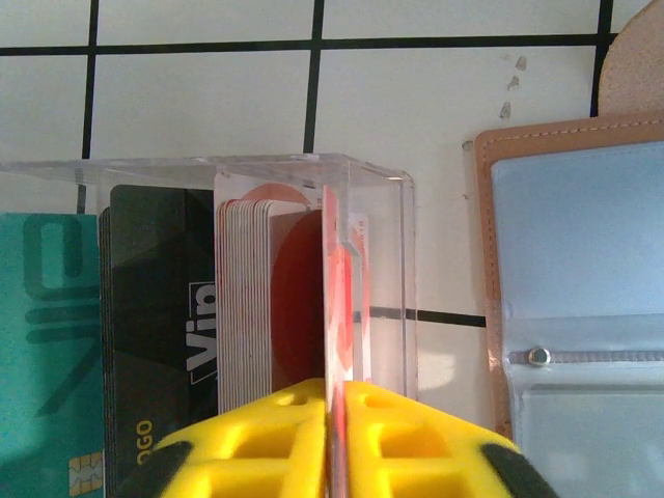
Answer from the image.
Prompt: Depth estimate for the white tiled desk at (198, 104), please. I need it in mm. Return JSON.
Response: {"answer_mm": 167}

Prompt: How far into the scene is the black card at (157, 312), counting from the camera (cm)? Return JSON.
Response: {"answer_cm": 11.3}

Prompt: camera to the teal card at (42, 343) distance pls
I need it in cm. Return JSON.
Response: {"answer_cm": 11.2}

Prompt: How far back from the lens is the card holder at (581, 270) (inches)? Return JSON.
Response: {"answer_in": 5.4}

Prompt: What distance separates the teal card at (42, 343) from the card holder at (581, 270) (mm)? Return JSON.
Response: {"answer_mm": 166}

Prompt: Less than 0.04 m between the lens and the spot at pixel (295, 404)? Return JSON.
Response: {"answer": false}

